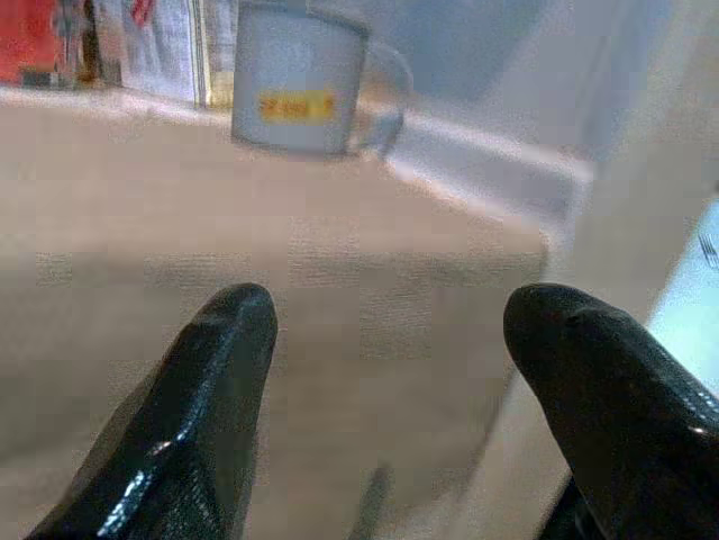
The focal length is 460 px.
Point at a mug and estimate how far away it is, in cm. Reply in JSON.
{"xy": [300, 56], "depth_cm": 26.1}
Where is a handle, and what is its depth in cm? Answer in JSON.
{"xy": [383, 134], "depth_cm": 31.5}
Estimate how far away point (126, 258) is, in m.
0.123
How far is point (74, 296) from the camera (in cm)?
12.2
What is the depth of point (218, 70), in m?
0.417
